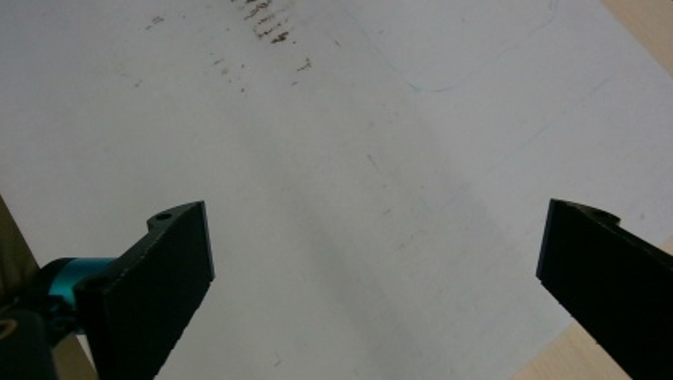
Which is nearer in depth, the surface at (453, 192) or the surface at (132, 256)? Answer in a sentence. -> The surface at (132, 256) is the nearer one.
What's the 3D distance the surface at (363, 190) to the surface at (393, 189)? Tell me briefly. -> Somewhere around 2.3 cm.
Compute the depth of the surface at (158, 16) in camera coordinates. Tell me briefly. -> 29.0 cm from the camera.
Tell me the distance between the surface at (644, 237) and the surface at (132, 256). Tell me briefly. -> Approximately 34.3 cm.
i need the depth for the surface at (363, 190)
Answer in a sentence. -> The camera is 26.5 cm from the surface at (363, 190).
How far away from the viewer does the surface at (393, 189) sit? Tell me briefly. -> Approximately 26.6 cm.
